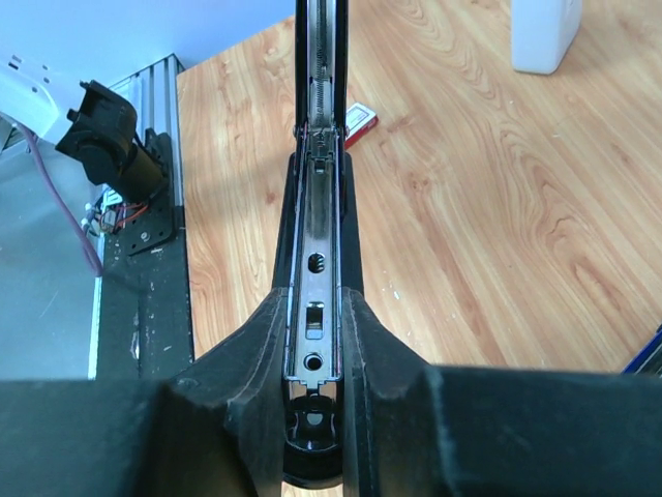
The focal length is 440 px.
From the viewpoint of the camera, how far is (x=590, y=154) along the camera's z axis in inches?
16.19

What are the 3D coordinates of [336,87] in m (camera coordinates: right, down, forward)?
(0.002, -0.069, 0.191)

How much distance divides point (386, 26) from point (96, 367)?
560 millimetres

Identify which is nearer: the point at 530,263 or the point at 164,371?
the point at 530,263

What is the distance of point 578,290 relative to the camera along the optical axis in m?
0.36

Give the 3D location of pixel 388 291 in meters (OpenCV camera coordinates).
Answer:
(0.052, 0.039, 0.411)

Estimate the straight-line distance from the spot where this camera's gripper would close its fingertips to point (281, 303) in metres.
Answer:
0.02

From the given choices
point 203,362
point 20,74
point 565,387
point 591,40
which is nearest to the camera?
point 565,387

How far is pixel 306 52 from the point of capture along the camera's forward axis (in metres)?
0.19

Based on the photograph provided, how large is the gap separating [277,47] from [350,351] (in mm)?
667

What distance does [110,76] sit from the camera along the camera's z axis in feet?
2.50

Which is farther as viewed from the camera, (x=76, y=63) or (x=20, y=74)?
(x=76, y=63)

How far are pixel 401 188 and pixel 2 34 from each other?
2.233ft

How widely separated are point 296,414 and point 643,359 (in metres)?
0.29

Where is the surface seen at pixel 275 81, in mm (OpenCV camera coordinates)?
(-79, -238, 628)

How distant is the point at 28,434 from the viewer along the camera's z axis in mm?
31

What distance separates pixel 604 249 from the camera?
367mm

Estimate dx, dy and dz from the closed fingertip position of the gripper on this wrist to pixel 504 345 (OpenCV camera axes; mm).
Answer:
(149, 59, 207)

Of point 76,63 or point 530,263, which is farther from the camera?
point 76,63

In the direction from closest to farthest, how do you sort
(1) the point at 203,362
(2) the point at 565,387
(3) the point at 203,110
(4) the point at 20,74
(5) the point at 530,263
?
(2) the point at 565,387 → (1) the point at 203,362 → (5) the point at 530,263 → (4) the point at 20,74 → (3) the point at 203,110

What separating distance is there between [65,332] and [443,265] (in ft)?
1.45

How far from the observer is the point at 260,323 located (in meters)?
0.11

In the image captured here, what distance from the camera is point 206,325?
1.509 feet

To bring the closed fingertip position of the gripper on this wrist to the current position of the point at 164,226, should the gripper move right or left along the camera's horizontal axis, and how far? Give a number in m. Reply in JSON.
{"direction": "left", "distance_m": 0.194}

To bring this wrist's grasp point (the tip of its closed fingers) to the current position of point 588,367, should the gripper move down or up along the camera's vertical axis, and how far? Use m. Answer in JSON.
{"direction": "down", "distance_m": 0.069}

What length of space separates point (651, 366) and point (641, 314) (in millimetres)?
53

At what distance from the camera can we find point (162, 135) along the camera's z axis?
2.112ft
